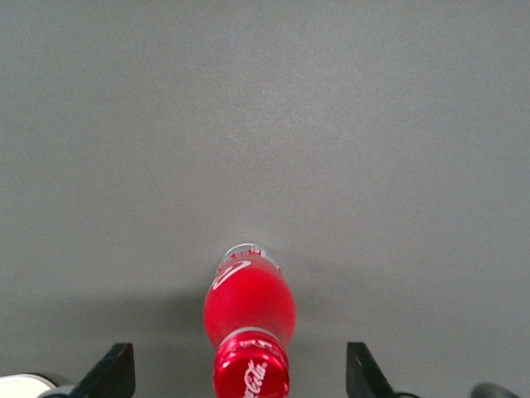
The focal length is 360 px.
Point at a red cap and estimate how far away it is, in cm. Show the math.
Location: (251, 381)
Endpoints: (213, 375), (287, 375)
Apparent size = 287 - 213 = 74 px
True size ≈ 2.4 cm
Distance from the camera = focal length · true size / apparent size = 360 · 2.4 / 74 = 11.7 cm
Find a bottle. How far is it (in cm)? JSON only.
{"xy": [249, 316], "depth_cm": 15.0}
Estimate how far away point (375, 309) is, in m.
0.31
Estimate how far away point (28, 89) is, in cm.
28.3
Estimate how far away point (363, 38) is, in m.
0.29
